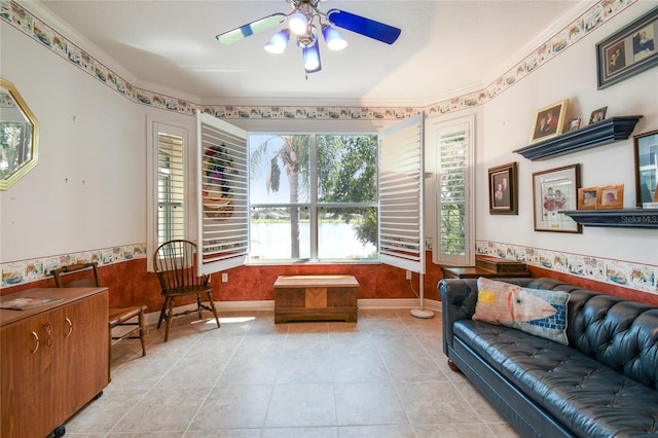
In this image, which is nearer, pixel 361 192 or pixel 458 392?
pixel 458 392

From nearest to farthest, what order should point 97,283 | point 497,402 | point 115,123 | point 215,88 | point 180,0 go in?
1. point 497,402
2. point 180,0
3. point 97,283
4. point 115,123
5. point 215,88

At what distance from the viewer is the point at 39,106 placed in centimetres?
212

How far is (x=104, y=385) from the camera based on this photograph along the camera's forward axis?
2.02 metres

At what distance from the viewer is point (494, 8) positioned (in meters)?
2.19

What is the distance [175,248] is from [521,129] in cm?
411

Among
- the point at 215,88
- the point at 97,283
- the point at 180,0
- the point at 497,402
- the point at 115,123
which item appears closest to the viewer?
the point at 497,402

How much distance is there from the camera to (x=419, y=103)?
379 cm

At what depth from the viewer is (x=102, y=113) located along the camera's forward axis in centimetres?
277

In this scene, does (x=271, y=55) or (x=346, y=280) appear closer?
(x=271, y=55)

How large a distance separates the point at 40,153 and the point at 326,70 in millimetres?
2652

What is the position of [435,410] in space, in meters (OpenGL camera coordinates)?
(0.71, -1.29, -1.85)

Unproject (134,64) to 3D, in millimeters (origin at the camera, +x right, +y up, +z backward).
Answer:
(-2077, 1650, -2934)

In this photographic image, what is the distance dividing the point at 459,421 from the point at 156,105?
431 cm

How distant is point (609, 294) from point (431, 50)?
2520mm

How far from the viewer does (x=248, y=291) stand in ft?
12.5

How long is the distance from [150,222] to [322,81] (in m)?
2.68

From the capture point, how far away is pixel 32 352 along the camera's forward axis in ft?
4.98

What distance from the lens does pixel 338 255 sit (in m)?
3.99

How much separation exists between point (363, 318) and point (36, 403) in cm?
288

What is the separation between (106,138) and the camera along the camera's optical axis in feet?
9.26

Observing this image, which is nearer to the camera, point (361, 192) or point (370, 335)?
point (370, 335)

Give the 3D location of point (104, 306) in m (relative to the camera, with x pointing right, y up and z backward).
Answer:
(-1.66, -0.65, -2.04)
